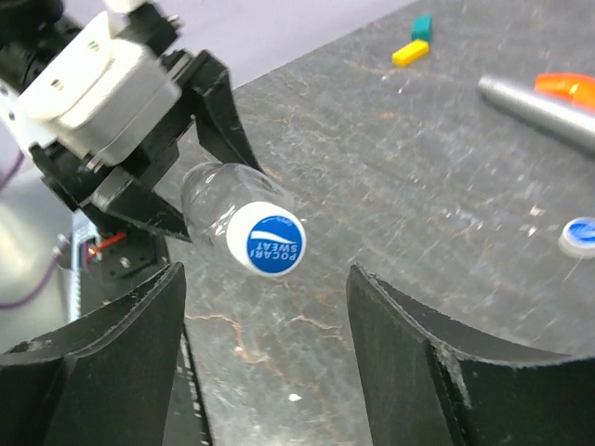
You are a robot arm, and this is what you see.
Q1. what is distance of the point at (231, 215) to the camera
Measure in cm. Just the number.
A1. 19.0

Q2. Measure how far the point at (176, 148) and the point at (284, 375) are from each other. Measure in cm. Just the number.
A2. 20.9

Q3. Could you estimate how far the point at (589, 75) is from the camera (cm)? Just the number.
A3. 49.2

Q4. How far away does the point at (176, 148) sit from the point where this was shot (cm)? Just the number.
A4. 26.4

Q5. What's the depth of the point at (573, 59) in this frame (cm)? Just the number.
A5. 52.1

